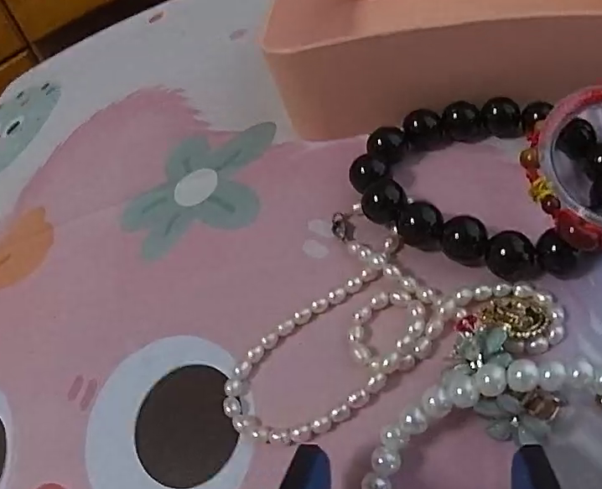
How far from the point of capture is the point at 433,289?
15.6 centimetres

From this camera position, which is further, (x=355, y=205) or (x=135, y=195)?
(x=135, y=195)

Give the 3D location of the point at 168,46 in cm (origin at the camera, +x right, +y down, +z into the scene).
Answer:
(-9.6, -13.6, 33.1)

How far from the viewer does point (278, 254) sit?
0.187 m

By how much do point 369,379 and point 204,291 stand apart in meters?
0.073

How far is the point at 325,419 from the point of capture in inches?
5.58

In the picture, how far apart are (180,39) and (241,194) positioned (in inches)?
7.05

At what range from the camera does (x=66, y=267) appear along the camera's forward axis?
0.226 meters

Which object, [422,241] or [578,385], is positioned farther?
[422,241]

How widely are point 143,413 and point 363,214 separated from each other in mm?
104

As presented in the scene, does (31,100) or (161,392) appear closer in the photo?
(161,392)

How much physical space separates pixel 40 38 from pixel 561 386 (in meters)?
1.015

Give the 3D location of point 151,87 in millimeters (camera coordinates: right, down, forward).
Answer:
(-95, -96, 299)

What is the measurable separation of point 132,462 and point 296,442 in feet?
0.198

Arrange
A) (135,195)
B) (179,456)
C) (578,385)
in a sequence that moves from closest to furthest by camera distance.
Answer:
(578,385), (179,456), (135,195)

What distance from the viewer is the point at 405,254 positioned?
169 millimetres

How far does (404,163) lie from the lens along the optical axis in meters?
0.195

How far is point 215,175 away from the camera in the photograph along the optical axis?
0.226 metres

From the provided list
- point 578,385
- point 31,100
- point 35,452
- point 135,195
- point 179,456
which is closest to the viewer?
point 578,385

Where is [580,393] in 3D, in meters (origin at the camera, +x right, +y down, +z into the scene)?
(0.077, 0.041, 0.123)

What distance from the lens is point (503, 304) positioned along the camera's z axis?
14.3 centimetres

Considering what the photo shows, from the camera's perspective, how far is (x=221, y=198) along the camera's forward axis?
0.216 metres

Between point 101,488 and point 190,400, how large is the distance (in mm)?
47
